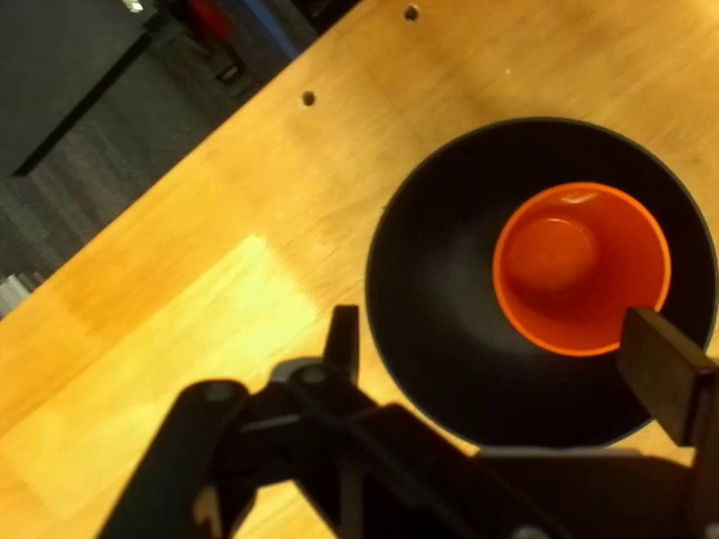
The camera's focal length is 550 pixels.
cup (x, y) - (585,263)
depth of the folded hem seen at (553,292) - Not in the image
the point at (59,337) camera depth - 0.416 m
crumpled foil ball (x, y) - Crumpled foil ball not visible
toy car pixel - Not found
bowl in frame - Yep
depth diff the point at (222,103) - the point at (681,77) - 0.868 m
